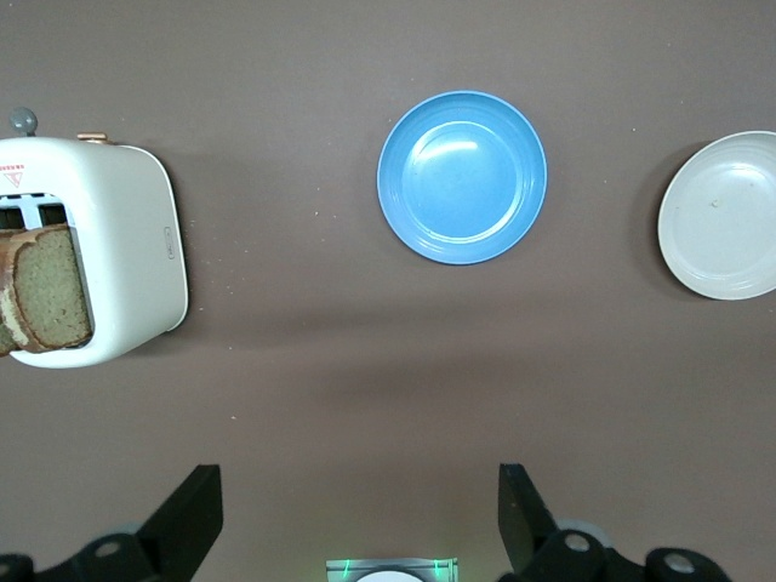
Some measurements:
With the gripper at the image centre, which of its sides is less likely to bump the white toaster, left or right? -> Right
In standard image coordinates, is the x value of the white toaster greater than half the image width? -> No
